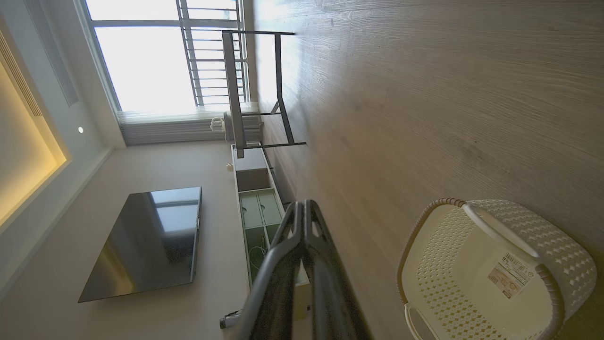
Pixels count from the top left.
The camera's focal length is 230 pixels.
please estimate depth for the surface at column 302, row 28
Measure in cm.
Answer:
Its depth is about 140.8 cm.
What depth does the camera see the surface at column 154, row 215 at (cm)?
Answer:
Depth: 187.8 cm.
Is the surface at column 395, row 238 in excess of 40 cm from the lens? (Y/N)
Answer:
Y.
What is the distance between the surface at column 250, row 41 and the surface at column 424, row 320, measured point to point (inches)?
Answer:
About 133.6 in, straight-line.
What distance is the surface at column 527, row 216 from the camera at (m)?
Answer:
Depth: 0.349 m.
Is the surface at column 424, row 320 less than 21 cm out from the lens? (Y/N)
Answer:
N.
